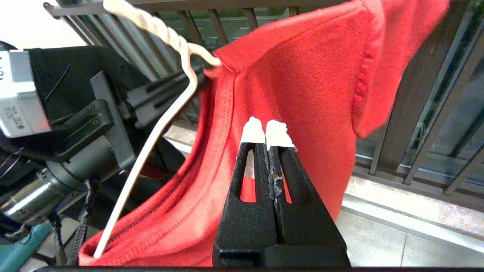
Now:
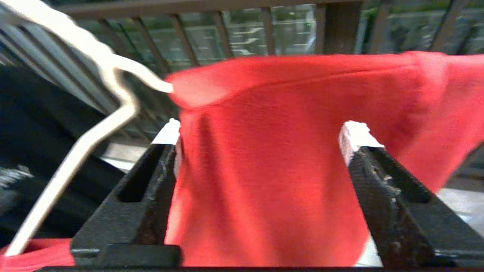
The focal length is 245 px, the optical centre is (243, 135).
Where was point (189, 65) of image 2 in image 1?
hidden
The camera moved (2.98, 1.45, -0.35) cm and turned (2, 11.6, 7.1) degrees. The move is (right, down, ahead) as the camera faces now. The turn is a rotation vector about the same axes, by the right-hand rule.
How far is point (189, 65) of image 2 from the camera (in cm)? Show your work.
Same point in image 1: hidden, so can't triangulate
Depth by eye ≈ 80.2 cm
